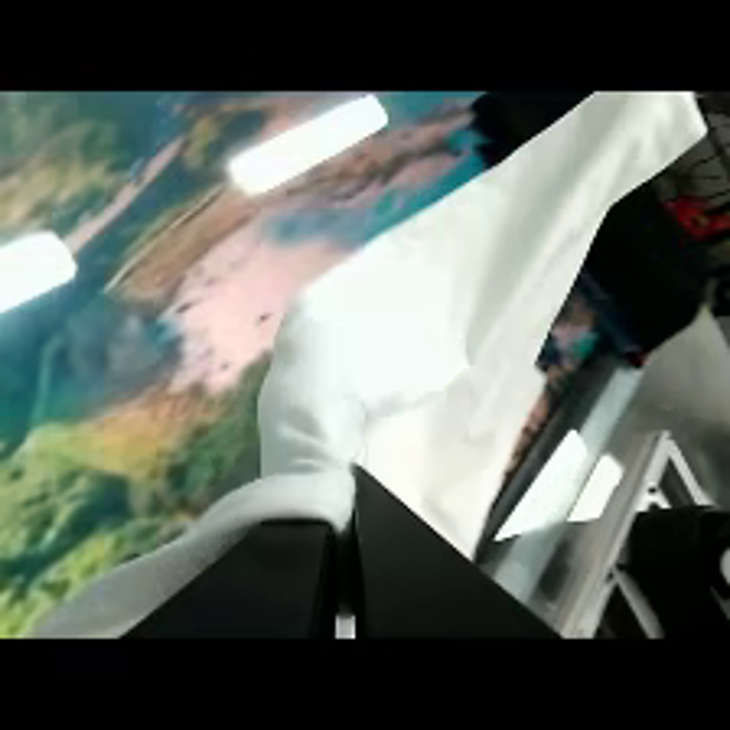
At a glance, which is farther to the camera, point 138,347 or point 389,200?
point 389,200

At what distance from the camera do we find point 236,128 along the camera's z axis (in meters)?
0.611

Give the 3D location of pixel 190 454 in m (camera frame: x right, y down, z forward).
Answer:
(-0.095, 0.049, 0.495)

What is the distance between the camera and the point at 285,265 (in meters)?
0.598

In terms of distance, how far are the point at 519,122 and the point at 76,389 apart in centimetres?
61.5

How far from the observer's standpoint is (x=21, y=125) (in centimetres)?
48.1

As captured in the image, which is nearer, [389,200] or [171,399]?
[171,399]

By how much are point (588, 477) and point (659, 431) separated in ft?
0.622

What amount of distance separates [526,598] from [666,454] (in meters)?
0.336

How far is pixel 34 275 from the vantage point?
45.8 cm

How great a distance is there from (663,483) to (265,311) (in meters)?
0.581

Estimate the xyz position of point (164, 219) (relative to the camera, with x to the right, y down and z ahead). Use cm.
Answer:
(-12.1, -10.9, 53.8)

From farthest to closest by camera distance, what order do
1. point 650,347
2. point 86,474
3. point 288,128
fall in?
1. point 650,347
2. point 288,128
3. point 86,474

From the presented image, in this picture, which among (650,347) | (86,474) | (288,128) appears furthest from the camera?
(650,347)

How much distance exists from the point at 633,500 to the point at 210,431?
1.733 feet

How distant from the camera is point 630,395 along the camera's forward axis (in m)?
0.927

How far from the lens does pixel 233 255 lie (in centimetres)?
56.6

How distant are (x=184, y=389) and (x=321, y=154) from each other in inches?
10.49

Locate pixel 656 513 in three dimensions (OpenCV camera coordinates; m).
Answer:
(0.327, 0.141, 0.809)

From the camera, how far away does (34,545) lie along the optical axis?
41.8 centimetres

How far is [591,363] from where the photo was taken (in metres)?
0.901

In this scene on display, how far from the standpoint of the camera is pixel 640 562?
788 mm
